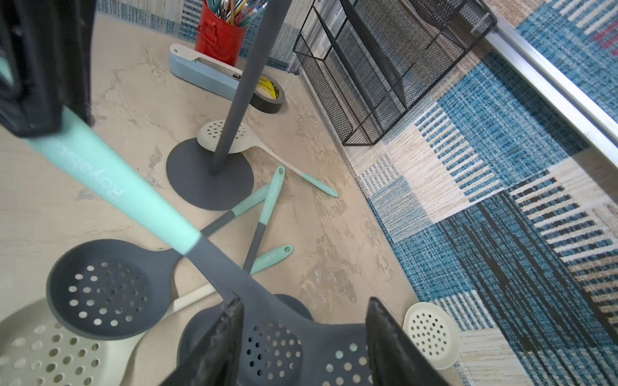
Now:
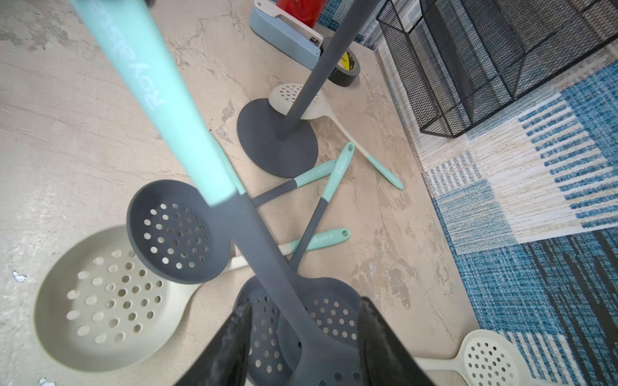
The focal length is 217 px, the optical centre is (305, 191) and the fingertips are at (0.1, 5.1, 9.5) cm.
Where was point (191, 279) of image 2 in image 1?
[130, 332]
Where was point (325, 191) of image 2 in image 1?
[261, 216]
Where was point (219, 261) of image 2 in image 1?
[160, 306]
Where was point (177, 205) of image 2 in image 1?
[106, 263]
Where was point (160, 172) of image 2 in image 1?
[85, 233]
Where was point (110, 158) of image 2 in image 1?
[22, 231]
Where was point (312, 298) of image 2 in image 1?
[260, 318]
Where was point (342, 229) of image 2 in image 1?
[284, 246]
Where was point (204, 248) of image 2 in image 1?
[143, 298]
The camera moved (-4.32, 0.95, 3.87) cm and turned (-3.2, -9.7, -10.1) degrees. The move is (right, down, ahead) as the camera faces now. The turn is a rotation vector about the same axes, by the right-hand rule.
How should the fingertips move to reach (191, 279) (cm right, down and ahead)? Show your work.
In image 1: (130, 332)
Lens distortion: small
Without the rotation = (130, 332) rotated by (3.2, 9.7, 10.1) degrees = (170, 276)
Disparity in x = 170 - 191 = -21 px
Pixels from centre = 170 - 305 = -135 px
Depth = (focal length * move right - pixels from centre * move ahead) / disparity = (217 * (-4.32) - (-135) * 3.87) / (-21) = (-937.44 - (-522.45)) / (-21) = -414.99 / (-21) = 19.8 cm
Right of the camera ~ -10.5 cm
Down from the camera ~ 7.5 cm
From the fingertips = (right, down, depth) - fingertips = (-10.5, 7.5, 19.8) - (0.1, 5.1, 9.5) = (-10.6, 2.4, 10.3) cm
Between the fingers? no
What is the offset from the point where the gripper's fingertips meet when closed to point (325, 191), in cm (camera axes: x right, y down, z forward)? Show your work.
In image 1: (261, 216)
Lens distortion: small
Without the rotation = (261, 216) rotated by (3.2, 9.7, 10.1) degrees = (296, 199)
Disparity in x = 296 - 325 = -29 px
Pixels from centre = 296 - 305 = -9 px
Depth = (focal length * move right - pixels from centre * move ahead) / disparity = (217 * (-4.32) - (-9) * 3.87) / (-29) = (-937.44 - (-34.83)) / (-29) = -902.61 / (-29) = 31.1 cm
Right of the camera = (x - centre x) * depth / focal length = (325 - 305) * 31.1 / 217 = 2.9 cm
Down from the camera = (y - centre y) * depth / focal length = (191 - 191) * 31.1 / 217 = 0.0 cm
From the fingertips = (right, down, depth) - fingertips = (2.9, 0.0, 31.1) - (0.1, 5.1, 9.5) = (2.8, -5.1, 21.6) cm
Between the fingers? no
